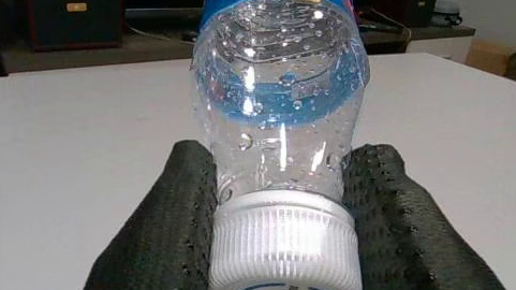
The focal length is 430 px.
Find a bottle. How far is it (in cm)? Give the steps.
Position in the image: (282, 67)
Endpoints: (199, 116), (360, 103)
Size in the image = √((360 − 199)² + (116 − 103)²) = 162 px
True size ≈ 4.3 cm
Distance = focal length × true size ÷ size in the image = 430 × 4.3 ÷ 162 = 11.4 cm
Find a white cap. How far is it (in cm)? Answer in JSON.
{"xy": [284, 265], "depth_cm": 7.5}
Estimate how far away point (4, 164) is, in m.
0.379
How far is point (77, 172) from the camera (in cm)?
37.7
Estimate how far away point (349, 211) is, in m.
0.089
